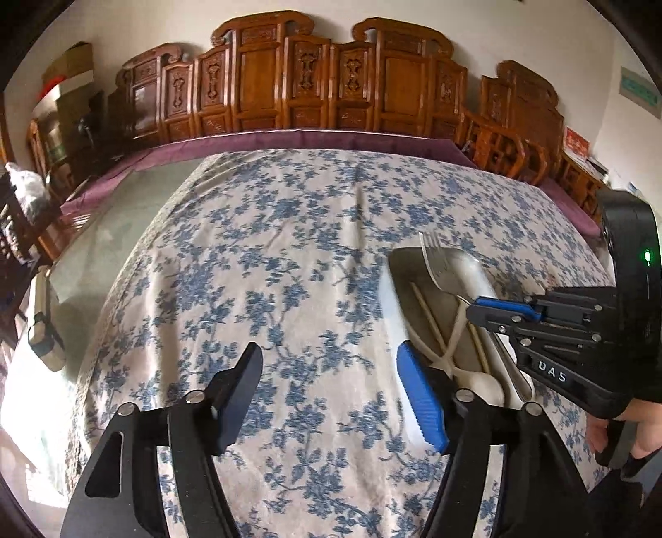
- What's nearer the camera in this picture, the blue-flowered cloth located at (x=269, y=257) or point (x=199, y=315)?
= point (x=199, y=315)
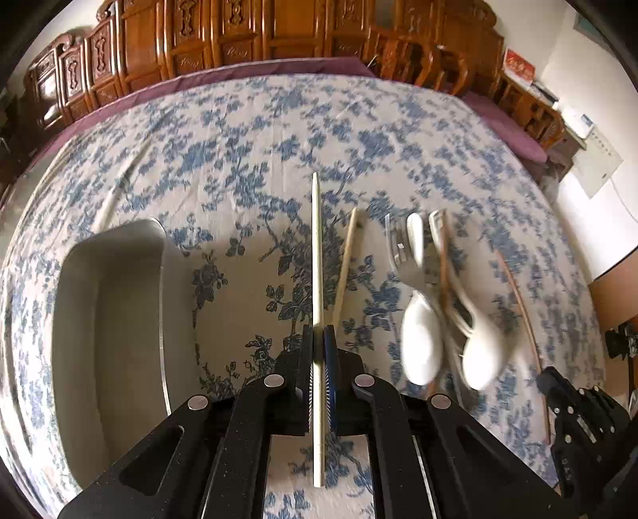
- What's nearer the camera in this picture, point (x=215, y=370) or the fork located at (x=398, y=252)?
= point (x=215, y=370)
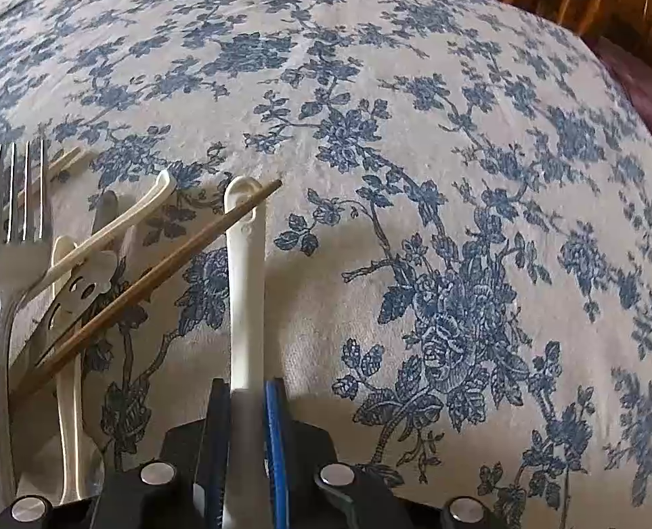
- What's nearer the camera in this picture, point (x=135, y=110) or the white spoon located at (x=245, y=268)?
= white spoon located at (x=245, y=268)
